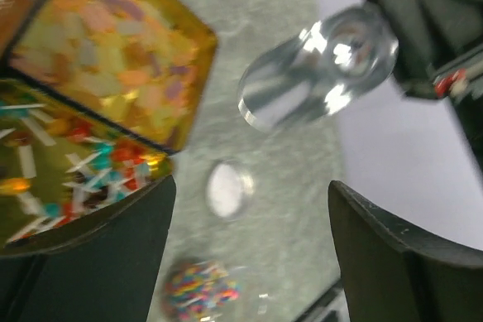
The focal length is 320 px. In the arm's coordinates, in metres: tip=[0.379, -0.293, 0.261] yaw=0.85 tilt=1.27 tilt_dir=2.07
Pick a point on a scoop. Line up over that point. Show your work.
Scoop: pixel (302, 81)
Going straight down, the gripper lands at: (72, 202)
Gap right in the image ≈ 0.045 m
Gap up in the image ≈ 0.069 m
Image right, in the arm's axes = (cos(yaw), sin(yaw)) = (cos(0.85), sin(0.85)) = (0.660, 0.751)
Image up, in the arm's axes = (-sin(yaw), cos(yaw)) = (-0.751, 0.660)
Move = gap right × image right + gap up × image up = 0.045 × (0.660, 0.751) + 0.069 × (-0.751, 0.660) = (-0.022, 0.079) m
Target = tip + move = (0.379, -0.293) + (-0.022, 0.079) = (0.357, -0.214) m
Length of the move = √((-0.022)² + 0.079²) = 0.082 m
Lined up before the move (within 0.02 m)? 0.082 ≥ 0.02, so no
